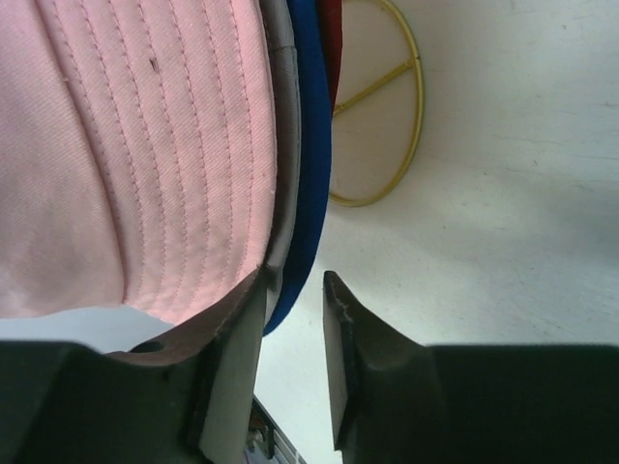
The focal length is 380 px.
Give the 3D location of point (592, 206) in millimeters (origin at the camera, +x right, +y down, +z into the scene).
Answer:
(119, -13, 158)

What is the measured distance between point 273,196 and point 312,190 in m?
0.015

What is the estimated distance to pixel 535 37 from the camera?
6.36 inches

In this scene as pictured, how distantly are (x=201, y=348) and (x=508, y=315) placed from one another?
0.180 metres

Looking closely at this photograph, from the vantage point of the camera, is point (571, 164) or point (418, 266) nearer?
point (571, 164)

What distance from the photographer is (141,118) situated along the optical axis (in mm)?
113

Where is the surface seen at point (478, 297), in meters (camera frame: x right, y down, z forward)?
(0.095, 0.034, 0.213)

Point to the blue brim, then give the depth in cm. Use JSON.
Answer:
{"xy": [311, 145], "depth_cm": 12.3}

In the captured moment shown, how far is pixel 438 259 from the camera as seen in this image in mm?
230

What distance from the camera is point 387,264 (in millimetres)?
268

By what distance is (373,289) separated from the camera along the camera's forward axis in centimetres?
28.6

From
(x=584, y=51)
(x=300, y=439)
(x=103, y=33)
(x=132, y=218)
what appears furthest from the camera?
(x=300, y=439)

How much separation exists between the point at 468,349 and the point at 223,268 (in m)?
0.118

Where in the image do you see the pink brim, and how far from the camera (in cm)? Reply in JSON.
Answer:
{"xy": [146, 145], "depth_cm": 11.7}

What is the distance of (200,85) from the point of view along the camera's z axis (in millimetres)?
110

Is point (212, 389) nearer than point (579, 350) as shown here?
No

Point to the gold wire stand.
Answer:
(420, 106)

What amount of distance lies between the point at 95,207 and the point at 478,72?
18.0 centimetres

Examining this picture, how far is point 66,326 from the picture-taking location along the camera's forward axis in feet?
2.362

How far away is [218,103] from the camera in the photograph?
4.43 inches
